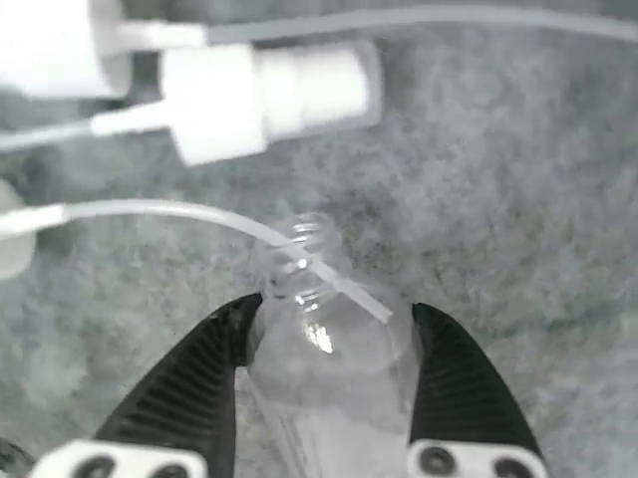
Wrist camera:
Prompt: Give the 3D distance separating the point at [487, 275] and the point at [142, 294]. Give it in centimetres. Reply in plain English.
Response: Between the point at [487, 275] and the point at [142, 294], the distance is 9.9 cm.

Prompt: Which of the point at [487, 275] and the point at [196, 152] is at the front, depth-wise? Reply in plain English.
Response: Of the point at [487, 275] and the point at [196, 152], the camera is closer to the point at [196, 152].

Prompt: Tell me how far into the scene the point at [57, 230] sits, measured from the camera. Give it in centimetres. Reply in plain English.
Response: The point at [57, 230] appears at a camera distance of 12.1 cm.

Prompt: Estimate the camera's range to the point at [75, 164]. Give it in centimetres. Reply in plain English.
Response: The depth of the point at [75, 164] is 11.4 cm.

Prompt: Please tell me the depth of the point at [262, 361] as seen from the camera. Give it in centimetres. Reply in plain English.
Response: Looking through the camera, the point at [262, 361] is about 12.2 cm away.

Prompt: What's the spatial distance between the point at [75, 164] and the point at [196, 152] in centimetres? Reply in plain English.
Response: The 3D distance between the point at [75, 164] and the point at [196, 152] comes to 3.7 cm.

